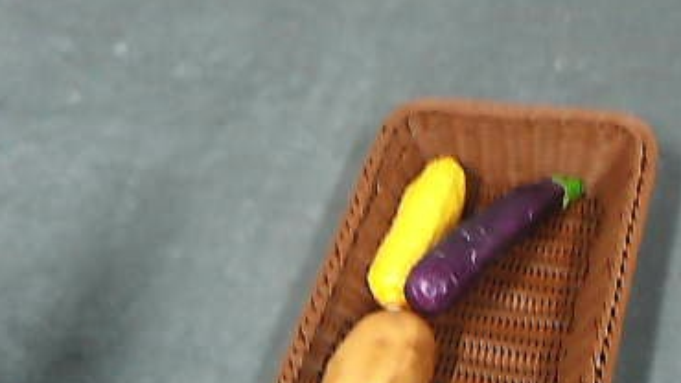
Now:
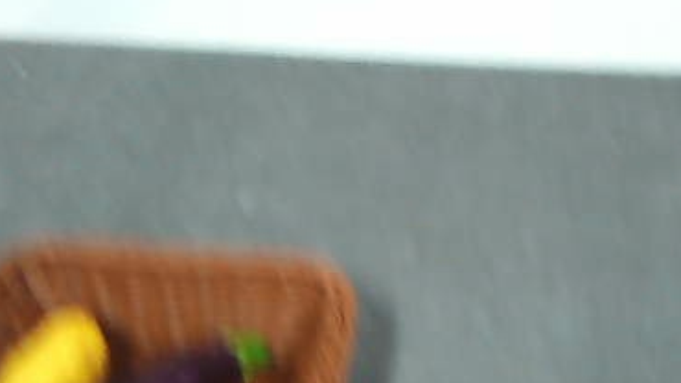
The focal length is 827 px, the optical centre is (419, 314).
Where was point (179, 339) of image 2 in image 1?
[516, 174]
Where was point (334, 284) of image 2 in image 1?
[638, 131]
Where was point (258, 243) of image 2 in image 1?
[570, 99]
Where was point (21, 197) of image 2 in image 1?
[386, 63]
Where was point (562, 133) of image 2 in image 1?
out of view
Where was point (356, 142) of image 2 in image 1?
[653, 4]
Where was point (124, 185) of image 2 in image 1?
[461, 50]
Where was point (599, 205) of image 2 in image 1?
out of view
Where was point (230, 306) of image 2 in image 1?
[556, 151]
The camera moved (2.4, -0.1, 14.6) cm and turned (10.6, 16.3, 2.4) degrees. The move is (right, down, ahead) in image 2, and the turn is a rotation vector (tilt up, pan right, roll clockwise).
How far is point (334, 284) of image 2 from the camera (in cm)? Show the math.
Same point in image 1: (638, 131)
Lens distortion: small
Without the rotation = (638, 131) rotated by (-10.6, -16.3, -2.4) degrees = (391, 287)
Disparity in x = 391 - 334 = 57 px
Pixels from centre = 391 - 419 = -28 px
Depth = (focal length × move right - pixels from centre × move ahead) / disparity = (827 × 2.4 - (-28) × 14.6) / 57 = (1984.8 - (-408.8)) / 57 = 2393.6 / 57 = 42.0 cm
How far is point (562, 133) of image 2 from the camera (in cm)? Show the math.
Same point in image 1: out of view, so can't triangulate
Depth ≈ 61.2 cm
